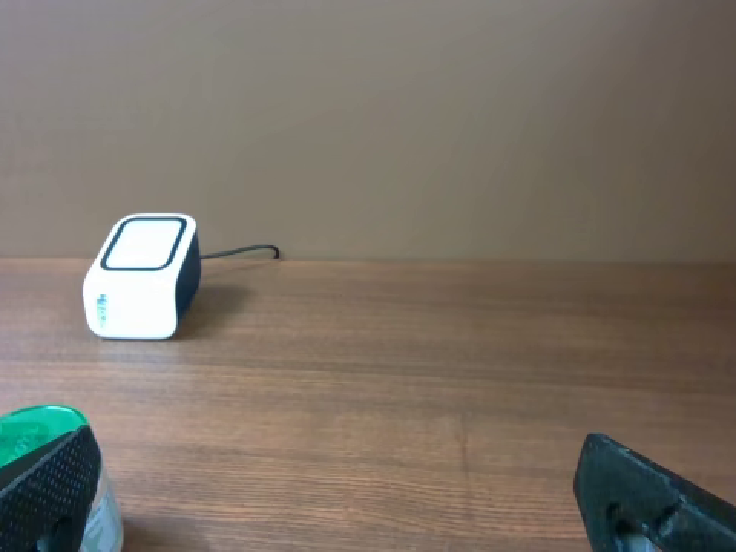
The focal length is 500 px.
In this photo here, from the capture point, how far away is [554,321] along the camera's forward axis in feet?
1.673

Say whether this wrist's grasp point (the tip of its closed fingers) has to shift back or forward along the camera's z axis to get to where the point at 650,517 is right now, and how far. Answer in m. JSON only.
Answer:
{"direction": "back", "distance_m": 0.019}

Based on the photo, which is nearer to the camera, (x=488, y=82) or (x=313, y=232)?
(x=488, y=82)

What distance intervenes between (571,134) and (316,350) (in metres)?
0.373

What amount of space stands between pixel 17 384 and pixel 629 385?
0.512 meters

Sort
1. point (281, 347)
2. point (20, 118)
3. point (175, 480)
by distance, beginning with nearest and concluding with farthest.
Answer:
point (175, 480) < point (281, 347) < point (20, 118)

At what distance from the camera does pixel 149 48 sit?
530 mm

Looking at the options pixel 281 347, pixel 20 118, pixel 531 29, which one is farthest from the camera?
pixel 20 118

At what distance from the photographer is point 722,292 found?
0.570m

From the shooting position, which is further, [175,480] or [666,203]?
[666,203]

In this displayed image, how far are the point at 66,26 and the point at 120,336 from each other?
349mm

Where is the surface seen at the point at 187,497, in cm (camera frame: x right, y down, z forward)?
(-11.4, 14.0, 30.6)

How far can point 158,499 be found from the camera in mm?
305

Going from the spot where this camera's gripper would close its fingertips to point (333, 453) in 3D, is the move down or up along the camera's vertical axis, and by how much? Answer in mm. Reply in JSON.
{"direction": "down", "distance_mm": 89}

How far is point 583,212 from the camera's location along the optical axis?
61.2cm

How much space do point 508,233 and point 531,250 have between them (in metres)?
0.038

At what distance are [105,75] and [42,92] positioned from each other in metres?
0.083

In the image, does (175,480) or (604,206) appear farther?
(604,206)

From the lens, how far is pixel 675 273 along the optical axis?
61.3 cm

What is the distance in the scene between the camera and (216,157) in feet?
1.920

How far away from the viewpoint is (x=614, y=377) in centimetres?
42.8

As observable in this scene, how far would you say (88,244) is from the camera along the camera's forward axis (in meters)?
0.640

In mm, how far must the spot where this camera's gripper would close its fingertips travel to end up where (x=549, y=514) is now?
262

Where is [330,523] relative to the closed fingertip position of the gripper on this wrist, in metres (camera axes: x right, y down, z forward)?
(-0.017, 0.113, 0.199)

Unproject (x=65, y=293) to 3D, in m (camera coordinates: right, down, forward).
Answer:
(-0.351, 0.021, 0.553)

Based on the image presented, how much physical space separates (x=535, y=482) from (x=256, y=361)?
245mm

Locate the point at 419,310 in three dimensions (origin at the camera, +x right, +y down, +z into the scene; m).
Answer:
(0.053, 0.036, 0.527)
